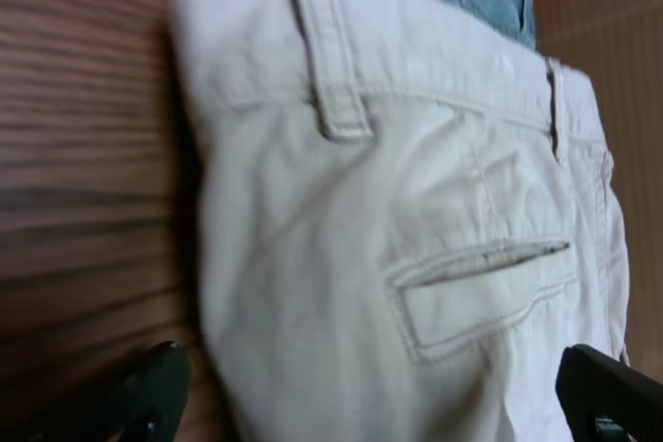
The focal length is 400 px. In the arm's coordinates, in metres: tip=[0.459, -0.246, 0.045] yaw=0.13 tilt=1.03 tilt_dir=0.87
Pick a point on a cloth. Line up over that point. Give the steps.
Cloth: at (415, 249)
Going straight down, the gripper lands at: (359, 363)
Offset right in the image: about 0.016 m
Offset up in the image: about 0.029 m
Image right, in the arm's axes = (cos(yaw), sin(yaw)) = (cos(0.13), sin(0.13)) = (0.992, 0.130)
Image up, in the arm's axes = (-sin(yaw), cos(yaw)) = (-0.130, 0.992)
Move = offset right * image right + offset up * image up = 0.016 * (0.992, 0.130) + 0.029 * (-0.130, 0.992) = (0.012, 0.031) m
Target = tip + move = (0.459, -0.246) + (0.012, 0.031) = (0.471, -0.215) m
Distance to move = sqrt(0.012^2 + 0.031^2) = 0.033 m
Lined up before moving (within 0.02 m)? 0.033 >= 0.02, so no
